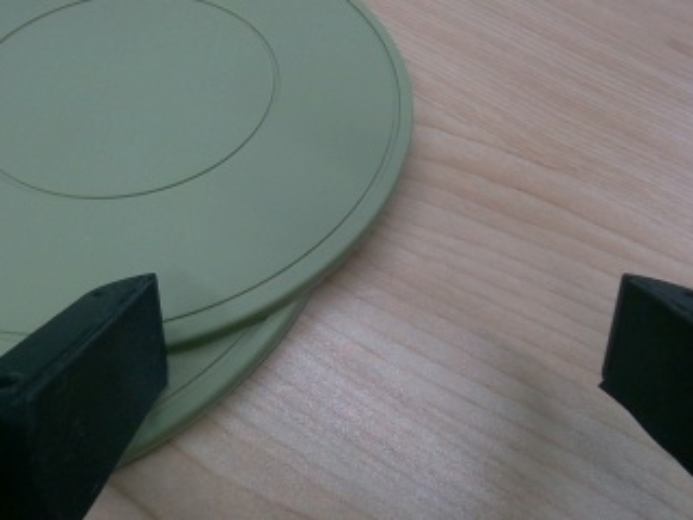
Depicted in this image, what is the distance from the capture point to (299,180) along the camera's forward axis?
0.124 metres

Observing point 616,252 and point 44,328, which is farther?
point 616,252

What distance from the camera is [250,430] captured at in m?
0.105

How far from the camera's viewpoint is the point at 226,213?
11.8 centimetres

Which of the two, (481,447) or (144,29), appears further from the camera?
(144,29)

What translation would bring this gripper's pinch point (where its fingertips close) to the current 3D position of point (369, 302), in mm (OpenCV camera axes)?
(-2, 4, 9)

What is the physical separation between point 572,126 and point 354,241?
0.094 m

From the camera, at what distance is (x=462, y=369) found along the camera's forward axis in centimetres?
11.5

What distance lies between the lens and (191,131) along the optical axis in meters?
0.114

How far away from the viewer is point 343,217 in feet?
0.386

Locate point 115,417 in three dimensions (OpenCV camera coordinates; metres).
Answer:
(-0.034, 0.023, 0.069)

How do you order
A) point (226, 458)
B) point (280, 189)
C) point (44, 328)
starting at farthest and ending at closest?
point (280, 189), point (226, 458), point (44, 328)

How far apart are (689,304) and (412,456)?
62mm

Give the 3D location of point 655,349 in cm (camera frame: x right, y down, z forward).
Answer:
(5.0, 1.5, 7.6)

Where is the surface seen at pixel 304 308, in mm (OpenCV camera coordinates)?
(-11, 12, 120)

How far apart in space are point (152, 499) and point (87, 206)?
6.7 cm

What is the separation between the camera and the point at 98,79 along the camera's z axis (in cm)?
12.2

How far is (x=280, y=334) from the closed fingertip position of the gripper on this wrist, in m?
0.026

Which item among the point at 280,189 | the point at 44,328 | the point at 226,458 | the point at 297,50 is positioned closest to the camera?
the point at 44,328

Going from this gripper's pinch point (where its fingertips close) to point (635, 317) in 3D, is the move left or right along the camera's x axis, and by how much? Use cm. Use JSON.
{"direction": "right", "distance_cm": 4.1}

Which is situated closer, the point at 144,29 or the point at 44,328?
the point at 44,328

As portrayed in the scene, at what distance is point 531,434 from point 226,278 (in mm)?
80

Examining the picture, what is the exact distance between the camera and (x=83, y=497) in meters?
0.061

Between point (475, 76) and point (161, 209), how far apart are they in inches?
4.67

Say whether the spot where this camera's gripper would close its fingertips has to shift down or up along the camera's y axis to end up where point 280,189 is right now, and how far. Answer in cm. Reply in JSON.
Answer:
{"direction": "up", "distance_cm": 2.5}

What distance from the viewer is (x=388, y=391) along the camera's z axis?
11.1cm

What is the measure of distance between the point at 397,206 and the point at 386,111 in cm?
2.7
